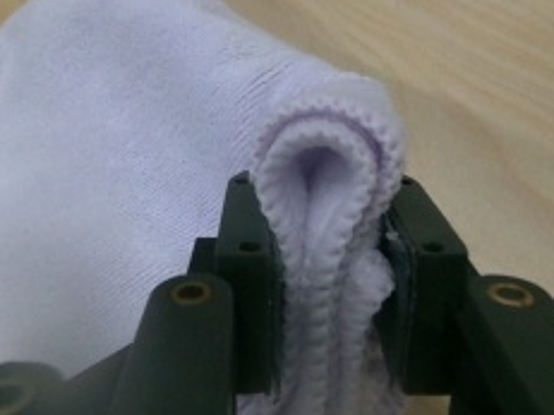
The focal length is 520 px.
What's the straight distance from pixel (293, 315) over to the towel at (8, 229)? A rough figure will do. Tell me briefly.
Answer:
That's roughly 4 inches.
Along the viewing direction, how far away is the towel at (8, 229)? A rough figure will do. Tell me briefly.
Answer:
I'd estimate 6 inches.
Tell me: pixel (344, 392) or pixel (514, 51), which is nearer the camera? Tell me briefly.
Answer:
Pretty sure it's pixel (344, 392).
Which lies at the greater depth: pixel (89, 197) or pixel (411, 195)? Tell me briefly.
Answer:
Pixel (89, 197) is further away.
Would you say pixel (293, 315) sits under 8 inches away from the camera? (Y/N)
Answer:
Y.
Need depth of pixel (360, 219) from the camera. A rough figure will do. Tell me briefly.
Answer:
I'd estimate 3 inches.
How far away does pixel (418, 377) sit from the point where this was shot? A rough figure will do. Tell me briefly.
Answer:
The depth is 3 inches.
